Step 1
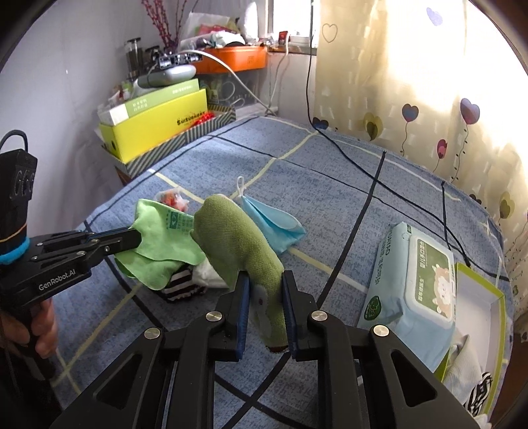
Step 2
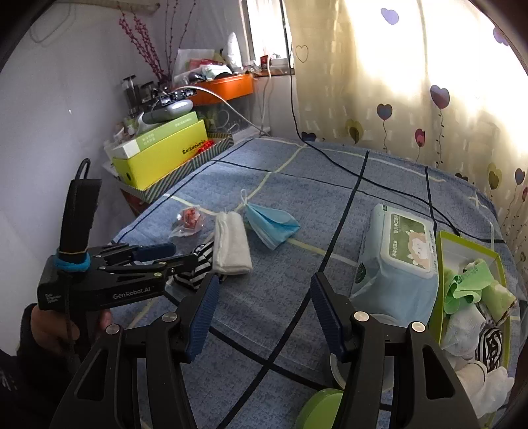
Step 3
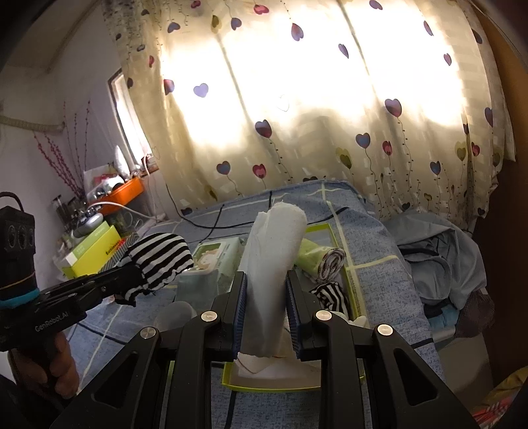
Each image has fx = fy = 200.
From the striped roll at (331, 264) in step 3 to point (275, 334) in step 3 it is 189 mm.
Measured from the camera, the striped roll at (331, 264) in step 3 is 267 mm away.
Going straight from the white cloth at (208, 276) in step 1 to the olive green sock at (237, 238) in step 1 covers 84 mm.
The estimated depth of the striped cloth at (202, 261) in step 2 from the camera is 240 mm.
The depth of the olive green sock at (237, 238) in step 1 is 119 mm.
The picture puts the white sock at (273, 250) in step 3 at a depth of 118 mm.
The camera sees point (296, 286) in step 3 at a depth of 101 mm.
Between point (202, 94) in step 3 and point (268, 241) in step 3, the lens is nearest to point (268, 241) in step 3.
